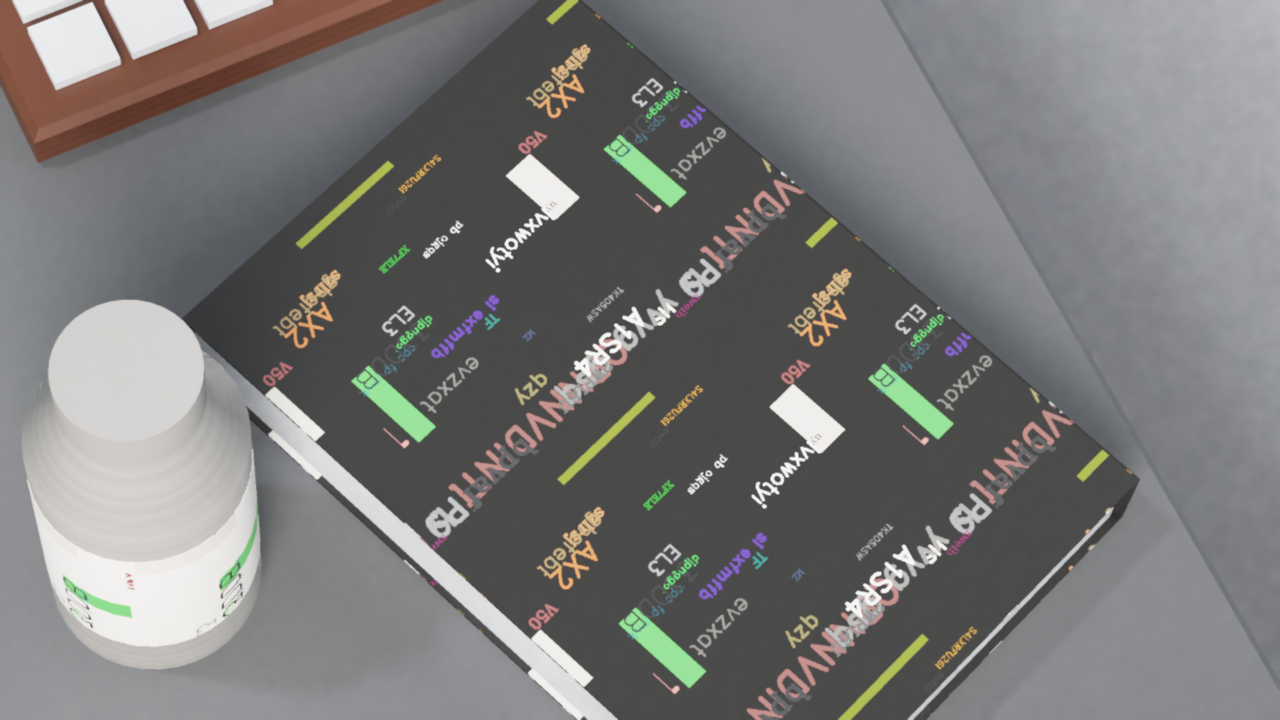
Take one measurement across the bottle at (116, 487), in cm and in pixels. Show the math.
Actual span ≈ 4.5 cm
Edges: (31, 498), (254, 470)
Span in pixels = √((254 - 31)² + (498 - 470)²) = 225 px
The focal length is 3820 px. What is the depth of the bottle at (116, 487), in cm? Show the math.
Depth = focal length · actual span / span in pixels = 3820 · 4.5 / 225 = 76.4 cm
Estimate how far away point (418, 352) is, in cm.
83.9
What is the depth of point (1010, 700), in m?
0.839
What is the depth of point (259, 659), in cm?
83.2
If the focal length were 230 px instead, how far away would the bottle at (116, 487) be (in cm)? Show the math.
Depth = focal length · actual span / span in pixels = 230 · 4.5 / 225 = 4.6 cm
